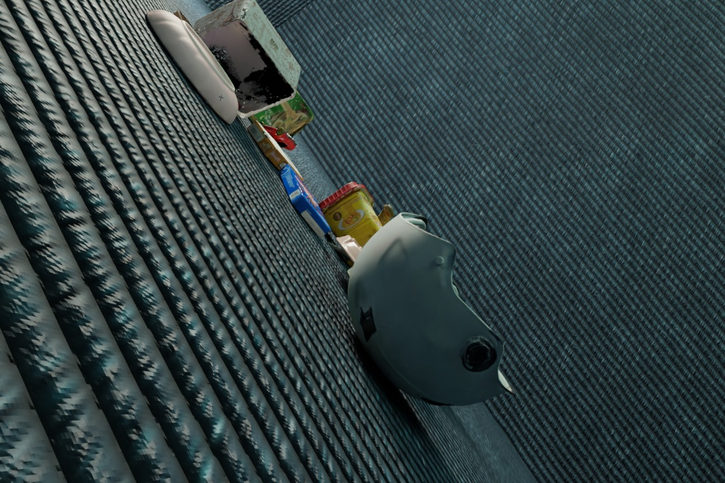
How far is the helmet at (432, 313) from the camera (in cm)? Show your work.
Edges: (390, 219), (481, 402)
Real size ≈ 25.1 cm
Size in the image = √((481 − 390)² + (402 − 219)²) = 204 px
Focal length ≈ 650 px
Depth = focal length × real size ÷ size in the image = 650 × 25.1 ÷ 204 = 80.0 cm
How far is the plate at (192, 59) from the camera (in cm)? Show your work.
Edges: (155, 10), (234, 120)
Real size ≈ 20.1 cm
Size in the image = √((234 − 155)² + (120 − 10)²) = 135 px
Depth = focal length × real size ÷ size in the image = 650 × 20.1 ÷ 135 = 96.8 cm
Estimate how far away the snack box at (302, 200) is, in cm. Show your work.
Edges: (284, 165), (331, 236)
Real size ≈ 15.2 cm
Size in the image = √((331 − 284)² + (236 − 165)²) = 85 px
Depth = focal length × real size ÷ size in the image = 650 × 15.2 ÷ 85 = 116.2 cm
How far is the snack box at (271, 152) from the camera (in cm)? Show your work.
Edges: (253, 122), (299, 177)
Real size ≈ 13.7 cm
Size in the image = √((299 − 253)² + (177 − 122)²) = 72 px
Depth = focal length × real size ÷ size in the image = 650 × 13.7 ÷ 72 = 123.7 cm
